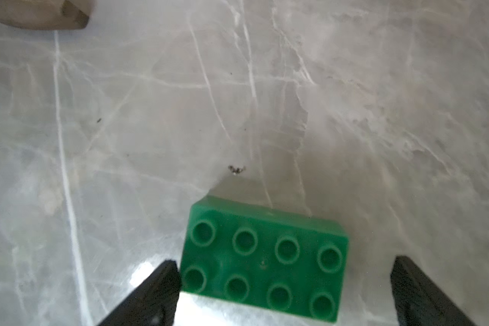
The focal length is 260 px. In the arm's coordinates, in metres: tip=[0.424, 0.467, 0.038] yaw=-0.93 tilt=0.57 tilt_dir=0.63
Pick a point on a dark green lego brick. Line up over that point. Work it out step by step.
Dark green lego brick: at (261, 257)
Spot straight below the gripper: (280, 273)
Offset right in the picture ≈ -0.007 m
Offset up in the picture ≈ 0.006 m
Picture right, in the arm's axes = (cos(yaw), sin(yaw)) = (cos(-0.93), sin(-0.93)) = (0.598, -0.802)
Picture up, in the arm's axes = (-sin(yaw), cos(yaw)) = (0.802, 0.598)
Move = offset right · picture right + offset up · picture up = -0.007 · (0.598, -0.802) + 0.006 · (0.802, 0.598) = (0.001, 0.009) m
New position = tip + move = (0.424, 0.467) + (0.001, 0.009) = (0.425, 0.476) m
Distance to move = √(0.001² + 0.009²) = 0.009 m
Lined up already (within 0.02 m)? 0.009 < 0.02, so yes
